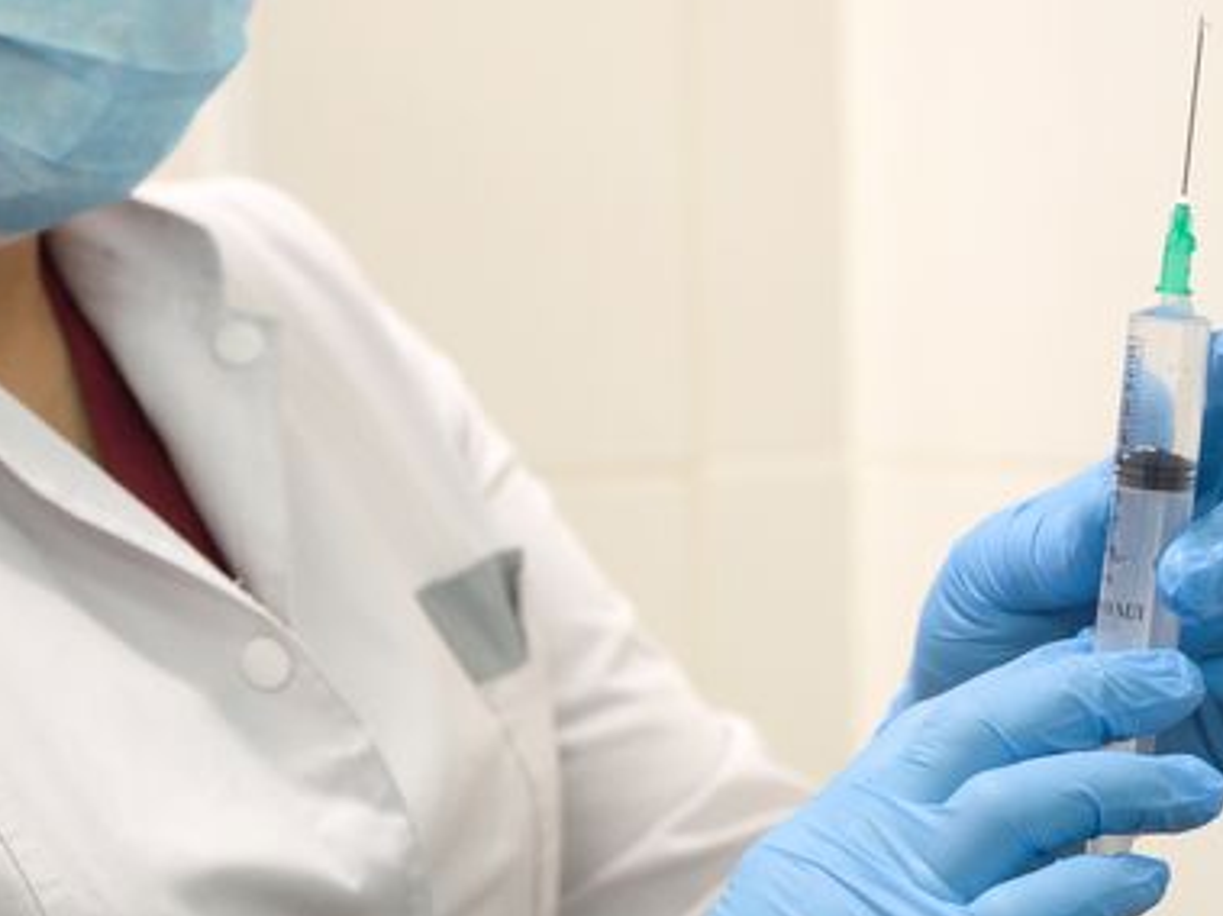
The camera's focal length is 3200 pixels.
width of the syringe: 1.5 cm
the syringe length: 16.5 cm
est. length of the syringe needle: 4.1 cm
